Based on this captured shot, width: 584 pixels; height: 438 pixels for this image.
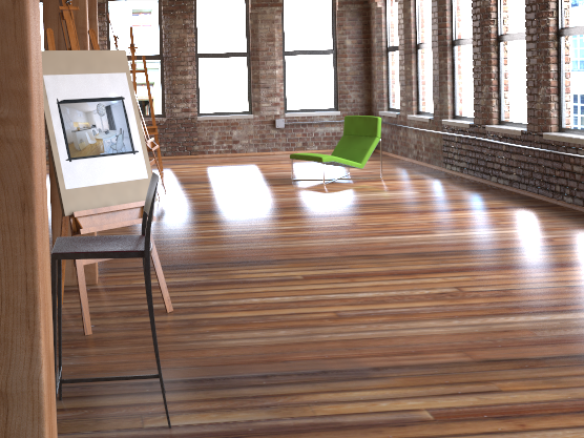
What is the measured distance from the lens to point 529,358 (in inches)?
183

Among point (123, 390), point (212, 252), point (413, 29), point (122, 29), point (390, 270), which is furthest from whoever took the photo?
point (122, 29)

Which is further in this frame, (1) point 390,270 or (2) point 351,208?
(2) point 351,208

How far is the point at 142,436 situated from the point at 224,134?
12.1m

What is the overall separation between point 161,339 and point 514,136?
645 cm

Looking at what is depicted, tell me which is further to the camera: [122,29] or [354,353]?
[122,29]

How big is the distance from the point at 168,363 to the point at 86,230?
0.96 metres

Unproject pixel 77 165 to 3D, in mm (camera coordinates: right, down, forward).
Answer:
(-1210, -297, 5168)

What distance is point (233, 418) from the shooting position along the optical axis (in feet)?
12.7

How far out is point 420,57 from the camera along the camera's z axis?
45.2ft

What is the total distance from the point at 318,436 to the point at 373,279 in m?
2.70

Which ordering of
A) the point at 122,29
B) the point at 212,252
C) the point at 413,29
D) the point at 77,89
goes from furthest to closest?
the point at 122,29 > the point at 413,29 > the point at 212,252 > the point at 77,89

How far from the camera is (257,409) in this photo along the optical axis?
3.99 metres

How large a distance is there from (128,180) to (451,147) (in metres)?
7.57

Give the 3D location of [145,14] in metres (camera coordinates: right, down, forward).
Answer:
(-2.44, -3.41, 15.17)

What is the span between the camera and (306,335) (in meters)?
5.06

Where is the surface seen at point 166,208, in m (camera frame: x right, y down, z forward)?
(-1.32, -0.11, 9.74)

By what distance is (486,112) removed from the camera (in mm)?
11207

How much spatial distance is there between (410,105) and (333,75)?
2270mm

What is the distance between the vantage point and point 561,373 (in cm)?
444

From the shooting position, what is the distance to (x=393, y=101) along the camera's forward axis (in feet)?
49.9

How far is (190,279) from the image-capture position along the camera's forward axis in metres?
6.39

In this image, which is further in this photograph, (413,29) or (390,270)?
(413,29)
